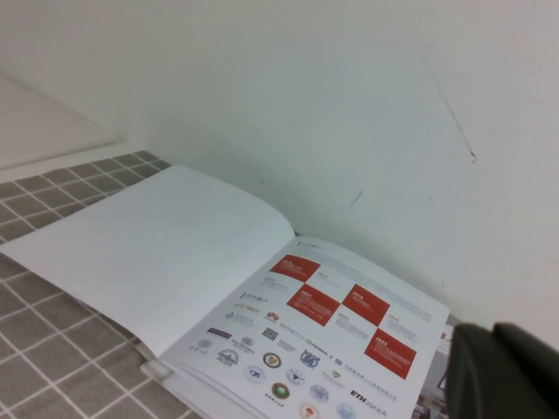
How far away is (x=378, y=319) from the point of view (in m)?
0.599

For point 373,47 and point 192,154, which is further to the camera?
point 192,154

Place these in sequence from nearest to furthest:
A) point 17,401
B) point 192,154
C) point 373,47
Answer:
1. point 17,401
2. point 373,47
3. point 192,154

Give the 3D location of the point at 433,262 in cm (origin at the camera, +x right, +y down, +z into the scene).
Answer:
(19.0, 5.0, 64.7)

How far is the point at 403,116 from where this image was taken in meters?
0.584

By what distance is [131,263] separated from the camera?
0.584 meters

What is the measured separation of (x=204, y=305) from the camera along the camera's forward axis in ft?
1.815

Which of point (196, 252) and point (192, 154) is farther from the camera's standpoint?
point (192, 154)

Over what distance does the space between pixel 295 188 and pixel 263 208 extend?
58 millimetres

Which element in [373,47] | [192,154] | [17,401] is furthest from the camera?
[192,154]

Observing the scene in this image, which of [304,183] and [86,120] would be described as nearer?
[304,183]

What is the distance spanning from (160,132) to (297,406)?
1.710 feet

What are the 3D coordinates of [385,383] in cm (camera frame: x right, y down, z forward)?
(10.6, 16.0, 52.3)

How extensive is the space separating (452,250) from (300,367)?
0.793 feet

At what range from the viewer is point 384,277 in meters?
0.671

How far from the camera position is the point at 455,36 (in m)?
0.513

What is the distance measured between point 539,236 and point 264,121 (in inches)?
14.15

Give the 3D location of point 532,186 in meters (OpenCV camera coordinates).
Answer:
(0.255, -0.035, 0.535)

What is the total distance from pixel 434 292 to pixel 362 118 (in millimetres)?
237

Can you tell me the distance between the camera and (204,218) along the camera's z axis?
694mm

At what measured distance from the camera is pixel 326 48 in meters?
0.605

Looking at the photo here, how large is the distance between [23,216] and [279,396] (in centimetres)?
40.3

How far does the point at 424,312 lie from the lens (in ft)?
2.084
